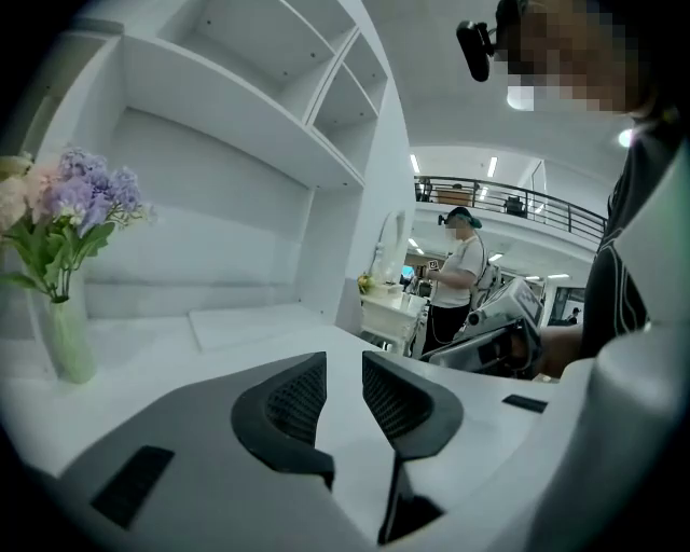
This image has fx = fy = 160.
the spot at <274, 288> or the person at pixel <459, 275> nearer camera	spot at <274, 288>
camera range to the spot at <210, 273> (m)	0.422
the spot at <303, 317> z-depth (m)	0.580
